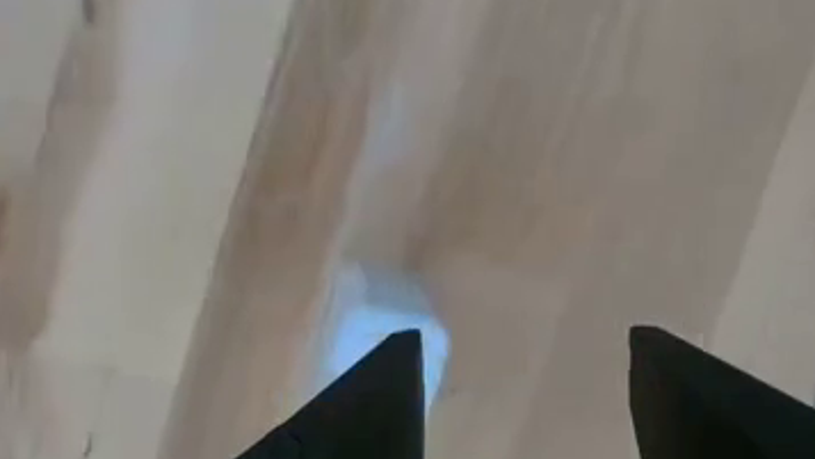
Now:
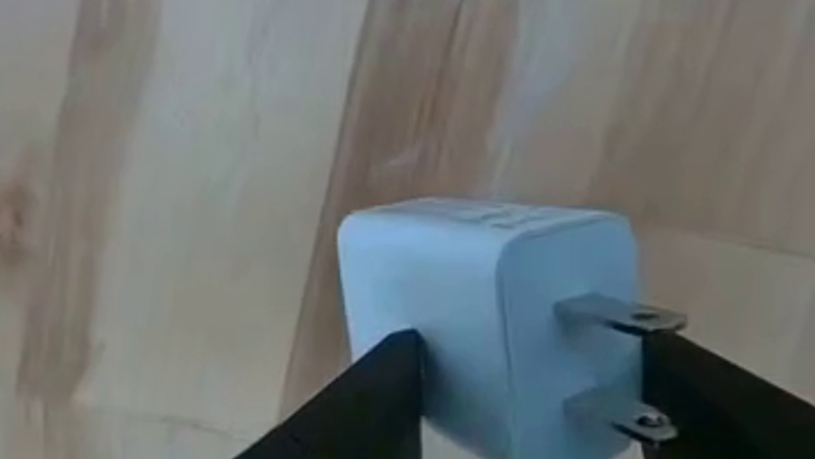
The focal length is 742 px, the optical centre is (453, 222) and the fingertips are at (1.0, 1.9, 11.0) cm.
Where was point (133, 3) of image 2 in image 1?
[101, 74]
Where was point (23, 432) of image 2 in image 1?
out of view
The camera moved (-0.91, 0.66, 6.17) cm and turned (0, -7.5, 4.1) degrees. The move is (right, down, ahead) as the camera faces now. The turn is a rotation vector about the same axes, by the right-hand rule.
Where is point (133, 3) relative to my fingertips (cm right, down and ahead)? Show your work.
Match in image 1: (101, 74)
Lens distortion: small
Without the rotation = (101, 74) rotated by (0, 7.5, -4.1) degrees = (205, 102)
Disparity in y = 102 − 3 = 99 px
Pixels from centre = 102 − 222 = -120 px
Depth = (focal length × move down − pixels from centre × move ahead) / disparity = (742 × 0.66 − (-120) × 6.17) / 99 = (489.72 − (-740.4)) / 99 = 1230.12 / 99 = 12.4 cm
Right of the camera = (x − centre x) × depth / focal length = (133 − 453) × 12.4 / 742 = -5.3 cm
Down from the camera = (y − centre y) × depth / focal length = (3 − 222) × 12.4 / 742 = -3.7 cm
Offset = (right, down, depth) − fingertips = (-5.3, -3.7, 12.4) − (1.0, 1.9, 11.0) = (-6.3, -5.6, 1.4) cm
If I closed now, would that point be between the fingertips? no
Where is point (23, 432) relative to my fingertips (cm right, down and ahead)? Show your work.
Match in image 1: out of view, so can't triangulate
Depth by eye ≈ 13.4 cm
Right of the camera = (x − centre x) × depth / focal length = (23 − 453) × 13.4 / 742 = -7.8 cm
Down from the camera = (y − centre y) × depth / focal length = (432 − 222) × 13.4 / 742 = 3.8 cm
Offset = (right, down, depth) − fingertips = (-7.8, 3.8, 13.4) − (1.0, 1.9, 11.0) = (-8.8, 1.9, 2.4) cm
If I closed now, would that point be between the fingertips? no
